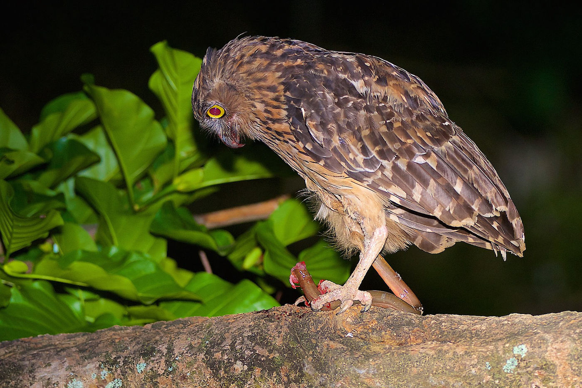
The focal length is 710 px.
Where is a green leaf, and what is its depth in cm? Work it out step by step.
Location: (114, 274)
Endpoints: (39, 261), (197, 296)
Apparent span = √((197 − 39)² + (296 − 261)²) = 162 px
Actual span ≈ 19.0 cm
Distance from the camera = focal length × actual span / apparent span = 710 × 19.0 / 162 = 83.3 cm
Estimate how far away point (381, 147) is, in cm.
78.3
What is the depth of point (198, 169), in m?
0.971
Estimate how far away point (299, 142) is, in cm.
78.9
